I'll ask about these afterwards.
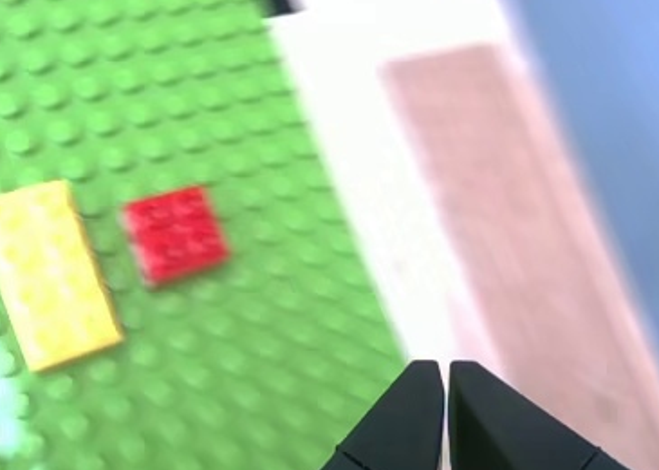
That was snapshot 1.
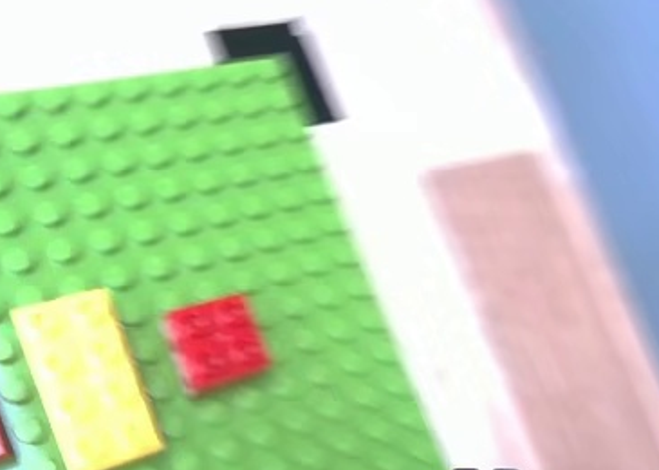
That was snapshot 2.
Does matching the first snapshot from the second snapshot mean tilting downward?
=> yes
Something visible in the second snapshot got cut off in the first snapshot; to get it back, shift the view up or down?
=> up
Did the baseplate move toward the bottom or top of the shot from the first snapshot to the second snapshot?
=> bottom
